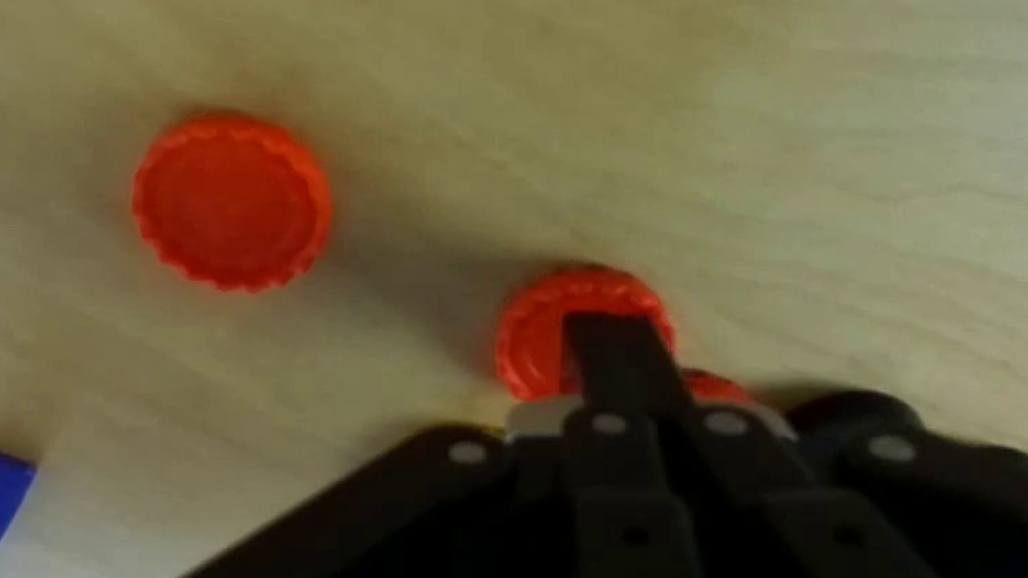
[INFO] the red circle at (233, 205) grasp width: 3.1 cm
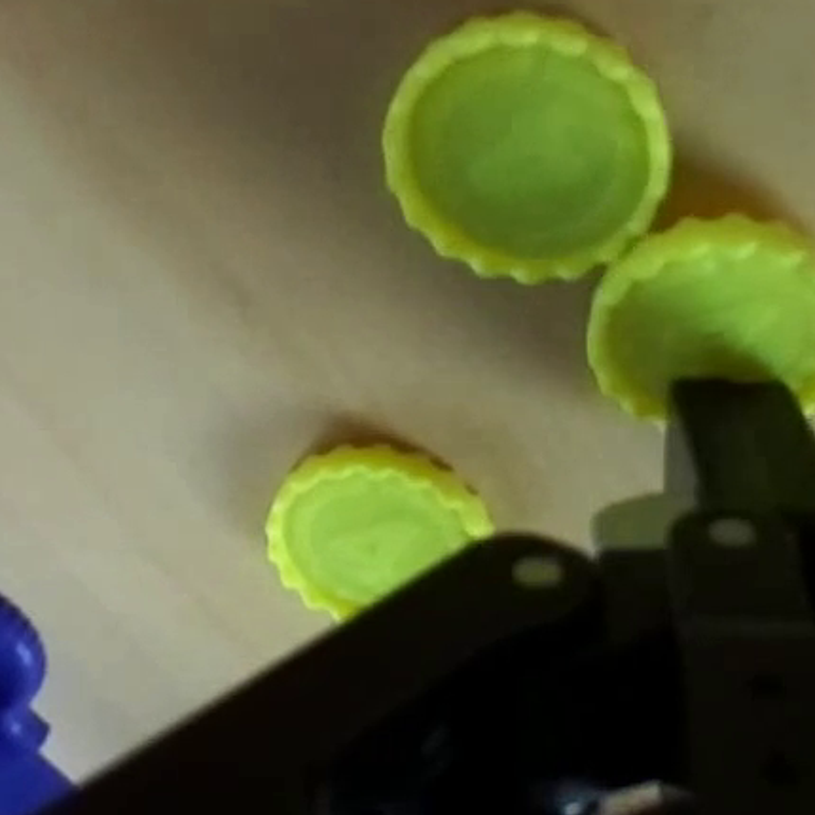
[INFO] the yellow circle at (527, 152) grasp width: 3.1 cm
